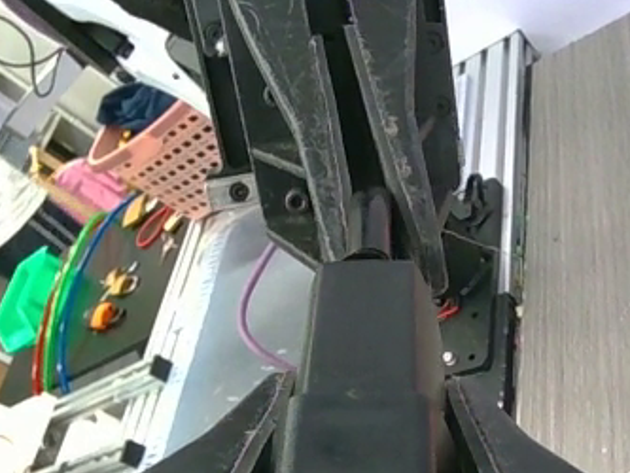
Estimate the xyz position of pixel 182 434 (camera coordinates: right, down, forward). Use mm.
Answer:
(-150, 226, 847)

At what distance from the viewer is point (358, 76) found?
175 mm

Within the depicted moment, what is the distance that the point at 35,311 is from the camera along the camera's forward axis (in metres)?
1.419

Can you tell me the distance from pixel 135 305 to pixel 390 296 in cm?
111.9

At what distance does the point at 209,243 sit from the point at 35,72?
328 millimetres

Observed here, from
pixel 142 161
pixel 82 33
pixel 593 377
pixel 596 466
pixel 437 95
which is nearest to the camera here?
pixel 437 95

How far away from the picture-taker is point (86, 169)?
356.4cm

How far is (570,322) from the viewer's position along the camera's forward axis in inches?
21.11

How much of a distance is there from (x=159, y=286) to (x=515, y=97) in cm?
64.5

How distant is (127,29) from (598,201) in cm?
37.4

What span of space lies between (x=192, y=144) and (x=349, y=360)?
0.919 m

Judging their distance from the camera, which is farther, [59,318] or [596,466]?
[59,318]

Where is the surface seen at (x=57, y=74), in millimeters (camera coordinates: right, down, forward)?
(-282, -177, 865)

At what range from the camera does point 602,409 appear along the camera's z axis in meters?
0.476

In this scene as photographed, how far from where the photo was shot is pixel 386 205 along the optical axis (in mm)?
163

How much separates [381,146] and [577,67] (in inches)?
23.77

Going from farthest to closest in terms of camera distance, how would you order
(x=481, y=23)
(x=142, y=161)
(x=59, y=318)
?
(x=59, y=318)
(x=142, y=161)
(x=481, y=23)

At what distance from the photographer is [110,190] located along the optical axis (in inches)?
138.46

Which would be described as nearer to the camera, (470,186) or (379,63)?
(379,63)

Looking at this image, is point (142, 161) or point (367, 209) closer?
point (367, 209)

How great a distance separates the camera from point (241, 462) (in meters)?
0.097

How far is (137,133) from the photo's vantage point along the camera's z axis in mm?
1114

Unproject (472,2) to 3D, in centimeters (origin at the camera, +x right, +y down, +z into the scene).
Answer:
(16.9, -24.9, 80.5)
